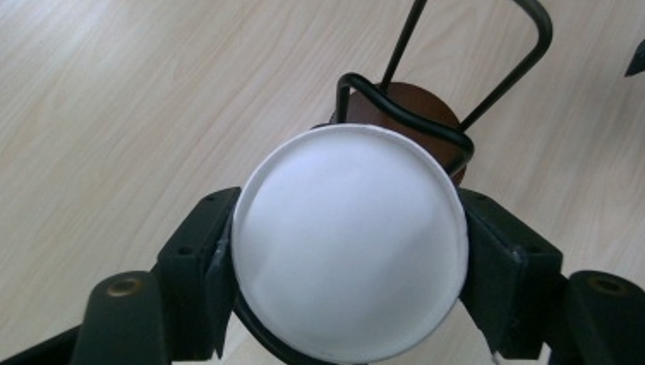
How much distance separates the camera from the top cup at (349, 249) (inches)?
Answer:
3.3in
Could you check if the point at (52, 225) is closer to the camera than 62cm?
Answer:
yes
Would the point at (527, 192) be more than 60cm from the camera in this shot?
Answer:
no
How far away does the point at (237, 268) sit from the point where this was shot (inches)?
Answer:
3.3in
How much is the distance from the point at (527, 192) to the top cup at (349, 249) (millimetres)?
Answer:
251mm
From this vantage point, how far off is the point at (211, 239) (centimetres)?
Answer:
7.6cm
